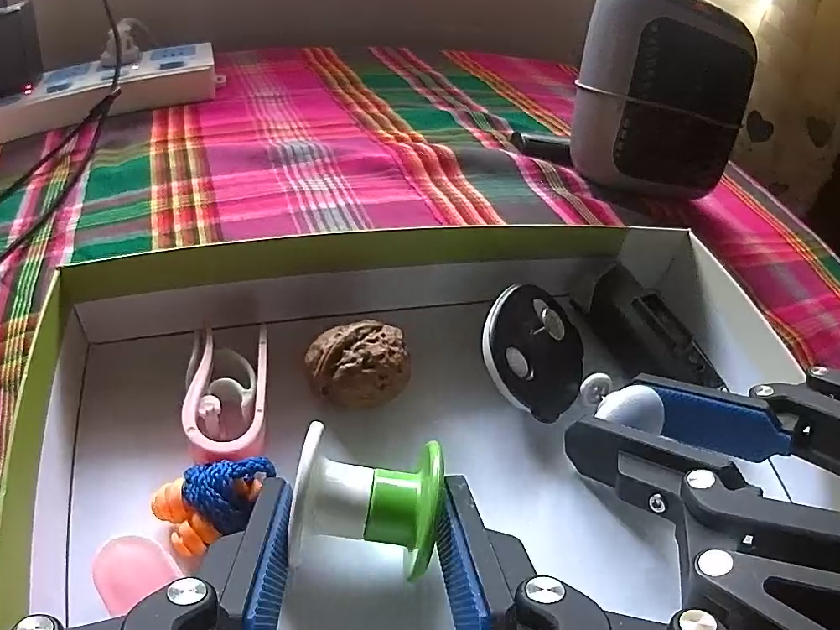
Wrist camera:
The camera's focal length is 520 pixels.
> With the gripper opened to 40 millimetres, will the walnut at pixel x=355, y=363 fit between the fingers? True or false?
true
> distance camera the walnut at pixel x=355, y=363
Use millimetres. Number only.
135
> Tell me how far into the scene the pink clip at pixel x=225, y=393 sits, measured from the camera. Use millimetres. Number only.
136
